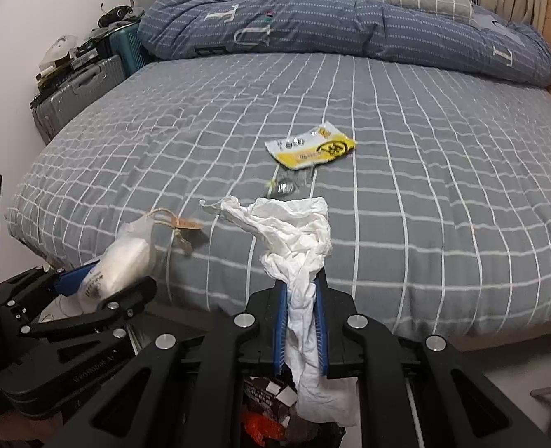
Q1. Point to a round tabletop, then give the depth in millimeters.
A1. I can't tell, because I don't see any round tabletop.

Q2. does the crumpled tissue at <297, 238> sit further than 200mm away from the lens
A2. nope

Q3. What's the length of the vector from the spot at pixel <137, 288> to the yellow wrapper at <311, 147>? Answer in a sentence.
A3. From the spot at pixel <137, 288> to the yellow wrapper at <311, 147> it is 276mm.

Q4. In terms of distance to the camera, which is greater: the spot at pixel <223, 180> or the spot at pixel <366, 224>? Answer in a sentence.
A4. Comparing the spot at pixel <223, 180> with the spot at pixel <366, 224>, the object at greater depth is the spot at pixel <223, 180>.

